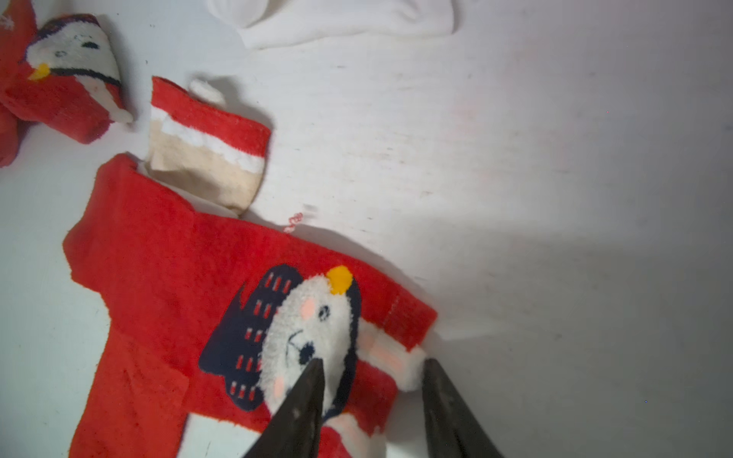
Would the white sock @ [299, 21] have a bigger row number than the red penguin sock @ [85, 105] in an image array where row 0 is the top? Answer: No
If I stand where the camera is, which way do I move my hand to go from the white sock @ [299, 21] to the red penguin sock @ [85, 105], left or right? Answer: Left
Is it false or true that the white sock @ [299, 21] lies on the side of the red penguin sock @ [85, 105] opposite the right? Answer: False
